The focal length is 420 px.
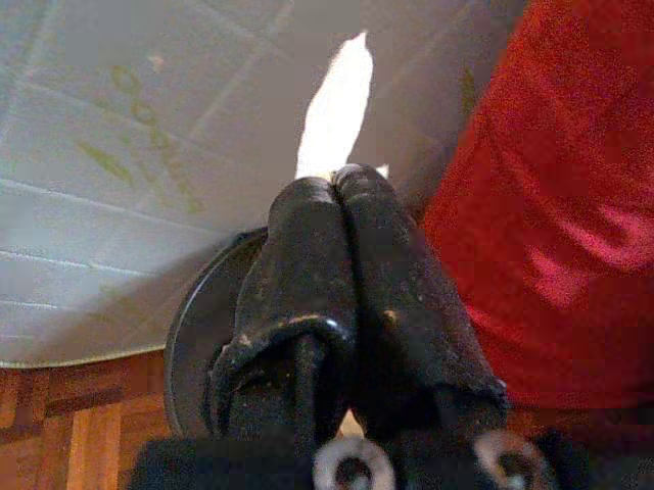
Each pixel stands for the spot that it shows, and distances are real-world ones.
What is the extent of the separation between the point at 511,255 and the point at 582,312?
103 millimetres

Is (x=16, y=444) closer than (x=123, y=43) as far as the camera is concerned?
No

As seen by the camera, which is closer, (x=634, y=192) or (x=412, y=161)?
(x=634, y=192)

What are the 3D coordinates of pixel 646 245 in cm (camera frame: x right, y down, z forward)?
(19.6, 0.0, 25.0)

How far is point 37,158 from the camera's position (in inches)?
11.86

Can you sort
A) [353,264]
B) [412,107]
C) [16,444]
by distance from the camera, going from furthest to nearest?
[16,444]
[412,107]
[353,264]

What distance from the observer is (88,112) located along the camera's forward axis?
27.8cm

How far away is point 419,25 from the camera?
275 millimetres

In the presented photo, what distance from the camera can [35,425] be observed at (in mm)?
644

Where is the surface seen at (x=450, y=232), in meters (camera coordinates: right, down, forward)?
(0.098, -0.010, 0.323)

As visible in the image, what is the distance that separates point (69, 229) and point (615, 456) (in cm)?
41.9

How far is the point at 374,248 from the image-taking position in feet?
0.209

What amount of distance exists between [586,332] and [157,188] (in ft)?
1.292

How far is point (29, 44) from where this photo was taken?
0.770 ft

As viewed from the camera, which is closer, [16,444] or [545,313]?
[545,313]

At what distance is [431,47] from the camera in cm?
29.1

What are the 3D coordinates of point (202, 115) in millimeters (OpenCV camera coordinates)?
(-89, -95, 300)

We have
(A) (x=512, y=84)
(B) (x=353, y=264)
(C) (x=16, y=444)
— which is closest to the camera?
(B) (x=353, y=264)

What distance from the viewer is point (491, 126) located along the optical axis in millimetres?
236

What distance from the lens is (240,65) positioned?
0.272m

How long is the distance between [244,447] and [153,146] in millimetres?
304

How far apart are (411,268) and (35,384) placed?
31.70 inches

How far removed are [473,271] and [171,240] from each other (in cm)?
28.9
